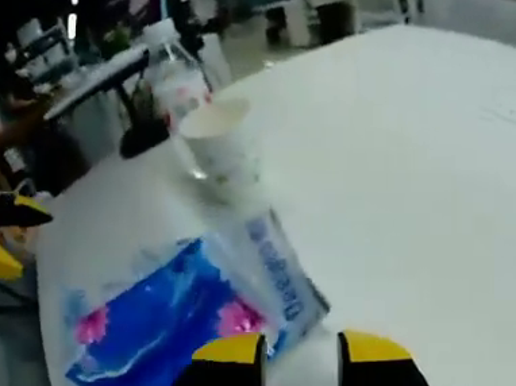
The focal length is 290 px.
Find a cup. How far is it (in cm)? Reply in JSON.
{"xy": [216, 135], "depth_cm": 20.5}
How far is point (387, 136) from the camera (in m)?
0.30
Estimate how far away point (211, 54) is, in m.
1.63
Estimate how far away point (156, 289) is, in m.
0.17
